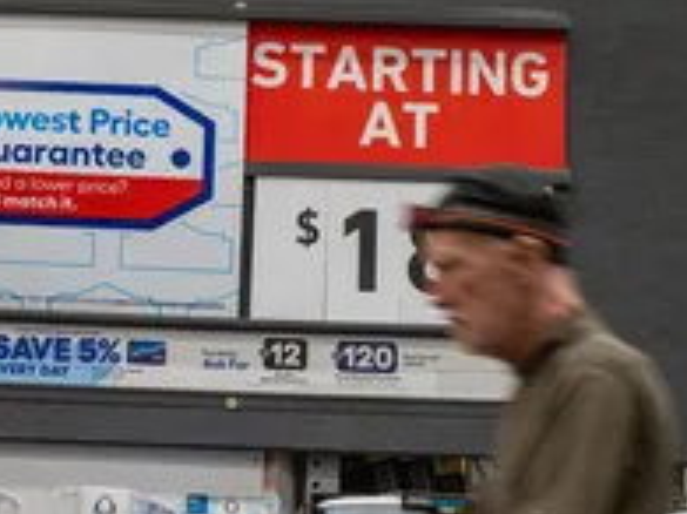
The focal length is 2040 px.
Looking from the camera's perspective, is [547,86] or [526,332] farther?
[547,86]

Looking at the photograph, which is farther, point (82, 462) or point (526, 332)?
point (82, 462)

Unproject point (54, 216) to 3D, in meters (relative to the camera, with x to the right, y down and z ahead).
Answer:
(-0.76, -0.11, 5.31)

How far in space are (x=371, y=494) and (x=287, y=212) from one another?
770 mm

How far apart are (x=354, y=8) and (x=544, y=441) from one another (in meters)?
2.55

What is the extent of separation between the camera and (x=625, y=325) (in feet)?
17.9

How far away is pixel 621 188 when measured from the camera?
554 cm

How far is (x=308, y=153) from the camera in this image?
5.39 meters

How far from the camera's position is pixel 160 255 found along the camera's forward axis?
5.30 metres

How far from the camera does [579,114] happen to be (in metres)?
5.58

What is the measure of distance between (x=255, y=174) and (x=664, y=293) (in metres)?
1.13

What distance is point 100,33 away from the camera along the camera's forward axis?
546 cm

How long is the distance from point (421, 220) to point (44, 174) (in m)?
2.22

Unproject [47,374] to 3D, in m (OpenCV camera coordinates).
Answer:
(-0.77, 0.31, 5.27)

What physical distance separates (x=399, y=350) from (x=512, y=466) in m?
2.08

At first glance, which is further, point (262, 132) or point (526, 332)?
point (262, 132)

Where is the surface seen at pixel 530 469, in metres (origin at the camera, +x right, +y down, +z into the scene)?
(0.29, 0.33, 3.19)

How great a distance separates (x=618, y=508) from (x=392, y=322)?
2.15 meters

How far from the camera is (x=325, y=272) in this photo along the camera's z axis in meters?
5.32

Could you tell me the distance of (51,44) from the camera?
545cm

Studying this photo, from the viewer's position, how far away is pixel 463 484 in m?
5.68
